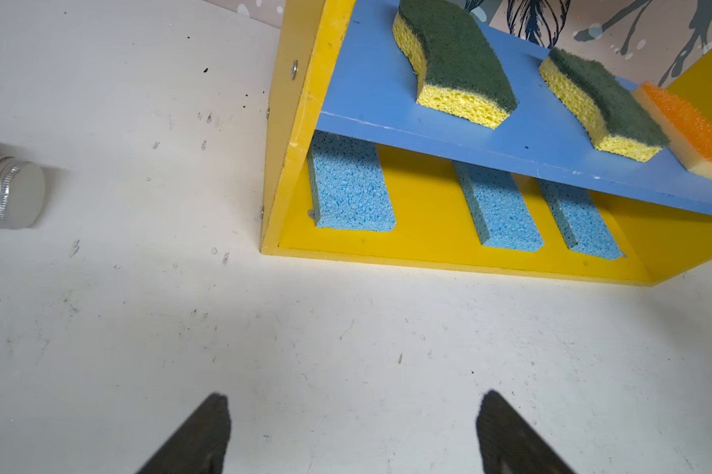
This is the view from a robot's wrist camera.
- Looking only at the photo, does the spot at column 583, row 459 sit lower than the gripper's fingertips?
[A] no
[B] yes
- [B]
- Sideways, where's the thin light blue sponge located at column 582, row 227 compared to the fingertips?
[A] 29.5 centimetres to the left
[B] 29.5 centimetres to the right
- [B]
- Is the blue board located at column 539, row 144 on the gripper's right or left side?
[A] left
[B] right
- [B]
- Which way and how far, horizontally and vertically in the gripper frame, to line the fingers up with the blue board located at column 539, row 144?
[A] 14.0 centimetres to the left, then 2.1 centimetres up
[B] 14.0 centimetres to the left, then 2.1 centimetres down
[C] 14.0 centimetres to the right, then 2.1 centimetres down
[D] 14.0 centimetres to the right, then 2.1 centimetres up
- [D]
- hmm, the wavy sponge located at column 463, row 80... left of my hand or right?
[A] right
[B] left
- [A]
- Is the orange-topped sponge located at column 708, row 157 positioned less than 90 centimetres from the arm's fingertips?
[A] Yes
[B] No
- [A]
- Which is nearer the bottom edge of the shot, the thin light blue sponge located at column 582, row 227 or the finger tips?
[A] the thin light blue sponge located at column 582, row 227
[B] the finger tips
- [B]
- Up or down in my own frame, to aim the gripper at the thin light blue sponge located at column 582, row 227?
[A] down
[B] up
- [A]
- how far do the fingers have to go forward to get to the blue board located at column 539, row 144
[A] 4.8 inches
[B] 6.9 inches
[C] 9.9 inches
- [B]
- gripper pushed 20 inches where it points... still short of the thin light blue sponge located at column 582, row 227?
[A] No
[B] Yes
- [A]
